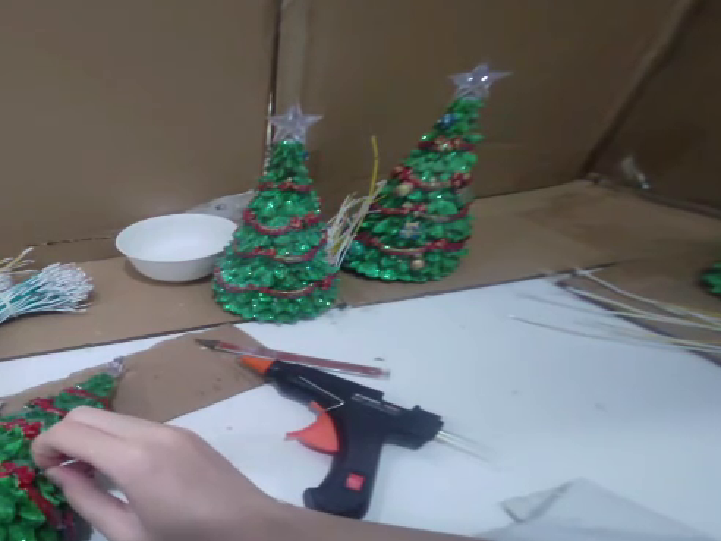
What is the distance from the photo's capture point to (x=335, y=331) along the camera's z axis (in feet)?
1.329

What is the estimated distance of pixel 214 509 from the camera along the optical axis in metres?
0.156

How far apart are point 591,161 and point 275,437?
22.27 inches

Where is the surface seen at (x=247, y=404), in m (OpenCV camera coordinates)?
(-0.063, 0.118, 0.311)

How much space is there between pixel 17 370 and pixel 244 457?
198 millimetres

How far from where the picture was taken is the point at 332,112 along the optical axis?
1.645 ft

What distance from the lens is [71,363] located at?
314 millimetres

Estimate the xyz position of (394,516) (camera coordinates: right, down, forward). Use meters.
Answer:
(0.021, 0.165, 0.258)

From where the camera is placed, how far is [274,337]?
384mm

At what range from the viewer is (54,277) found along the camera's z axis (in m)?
0.359

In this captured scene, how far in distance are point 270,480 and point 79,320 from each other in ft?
0.771

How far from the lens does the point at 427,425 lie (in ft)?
1.005

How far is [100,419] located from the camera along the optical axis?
0.169 m

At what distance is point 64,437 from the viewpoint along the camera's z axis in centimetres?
15.3

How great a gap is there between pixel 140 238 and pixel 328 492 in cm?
32.1

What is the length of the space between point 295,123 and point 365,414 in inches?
9.31

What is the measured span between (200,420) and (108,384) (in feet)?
0.228

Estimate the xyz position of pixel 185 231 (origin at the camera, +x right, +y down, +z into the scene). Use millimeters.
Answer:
(-149, -55, 442)
